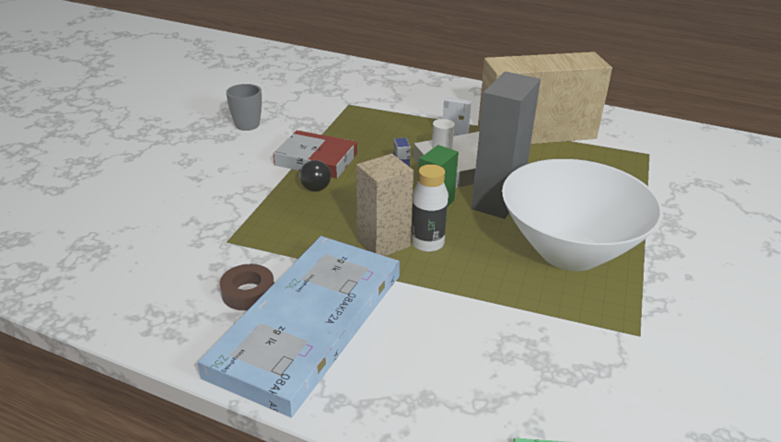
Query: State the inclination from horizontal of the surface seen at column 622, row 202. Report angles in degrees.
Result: about 57 deg
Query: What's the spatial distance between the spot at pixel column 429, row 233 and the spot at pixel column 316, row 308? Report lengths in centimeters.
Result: about 18.5 cm
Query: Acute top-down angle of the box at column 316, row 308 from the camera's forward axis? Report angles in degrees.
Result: about 25 deg
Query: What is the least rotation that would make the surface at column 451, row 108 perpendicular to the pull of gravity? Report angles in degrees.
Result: about 90 deg
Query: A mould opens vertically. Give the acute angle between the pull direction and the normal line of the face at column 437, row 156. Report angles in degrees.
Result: about 0 deg
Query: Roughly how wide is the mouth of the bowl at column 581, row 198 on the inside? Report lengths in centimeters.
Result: about 17.8 cm
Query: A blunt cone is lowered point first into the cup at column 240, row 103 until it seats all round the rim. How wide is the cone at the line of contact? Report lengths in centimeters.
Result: about 4.8 cm
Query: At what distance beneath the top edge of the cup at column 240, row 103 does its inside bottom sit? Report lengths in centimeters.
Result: about 5.6 cm
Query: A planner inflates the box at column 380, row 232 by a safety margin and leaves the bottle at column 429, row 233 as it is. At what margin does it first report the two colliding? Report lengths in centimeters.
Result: about 0.5 cm
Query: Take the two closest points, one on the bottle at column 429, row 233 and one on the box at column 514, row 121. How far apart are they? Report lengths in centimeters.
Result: about 7.5 cm
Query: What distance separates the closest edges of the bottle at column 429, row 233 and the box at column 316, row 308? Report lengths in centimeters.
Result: about 6.0 cm
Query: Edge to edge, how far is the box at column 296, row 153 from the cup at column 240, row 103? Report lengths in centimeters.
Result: about 7.7 cm
